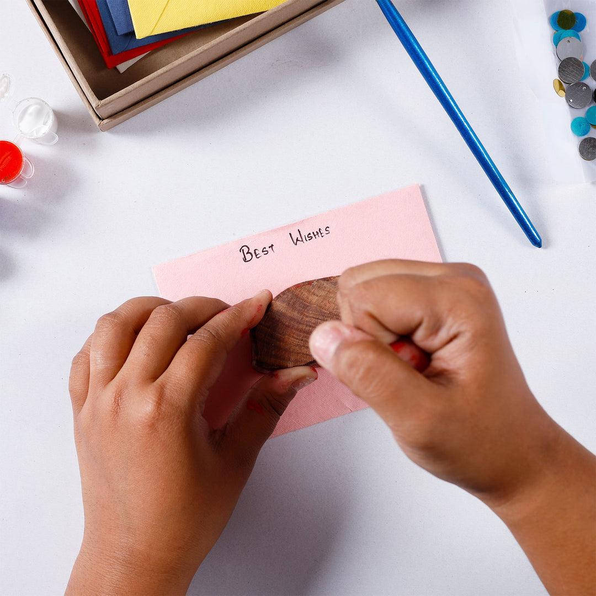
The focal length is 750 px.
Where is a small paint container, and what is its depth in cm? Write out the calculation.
Position in the image: (36, 121)
Edges: (19, 101), (54, 142)
Apparent span = sqrt((54 - 19)^2 + (142 - 101)^2) = 54 px
Actual span ≈ 2.7 cm
Distance from the camera = focal length * actual span / apparent span = 750 * 2.7 / 54 = 37.5 cm
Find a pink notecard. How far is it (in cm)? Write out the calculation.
Position in the image: (296, 266)
Edges: (206, 407), (418, 187)
Apparent span = sqrt((418 - 206)^2 + (407 - 187)^2) = 306 px
Actual span ≈ 15.4 cm
Distance from the camera = focal length * actual span / apparent span = 750 * 15.4 / 306 = 37.7 cm
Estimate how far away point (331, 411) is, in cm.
37.5
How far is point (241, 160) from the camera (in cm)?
37.8
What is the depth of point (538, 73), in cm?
38.1
